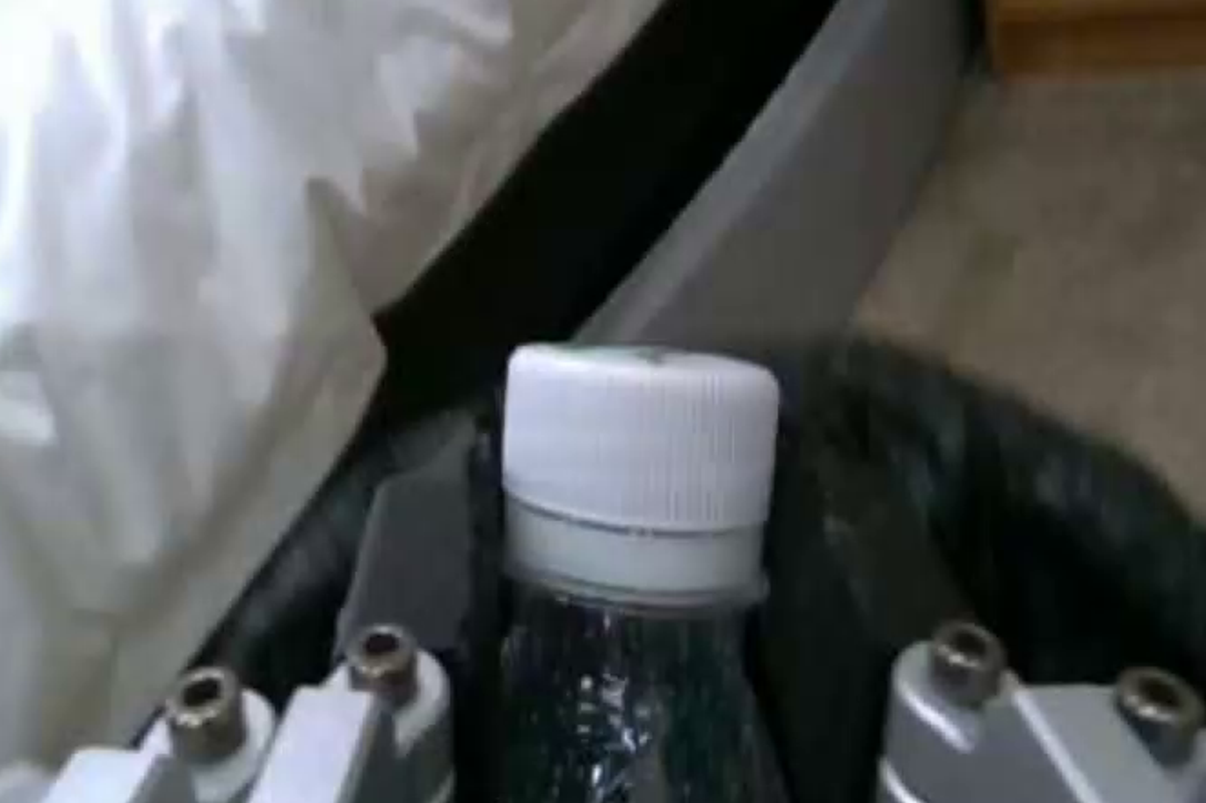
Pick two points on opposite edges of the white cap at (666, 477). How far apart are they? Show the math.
Actual size ≈ 3.5 cm
Edges: (501, 463), (771, 487)
Apparent size = √((771 - 501)² + (487 - 463)²) = 271 px
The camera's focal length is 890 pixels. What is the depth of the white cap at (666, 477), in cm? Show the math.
Distance from the camera = focal length × actual size / apparent size = 890 × 3.5 / 271 = 11.5 cm
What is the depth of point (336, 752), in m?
0.072
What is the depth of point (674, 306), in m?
0.757
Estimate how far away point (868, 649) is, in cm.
8.7
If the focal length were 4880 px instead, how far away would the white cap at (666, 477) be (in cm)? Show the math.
Distance from the camera = focal length × actual size / apparent size = 4880 × 3.5 / 271 = 63.0 cm
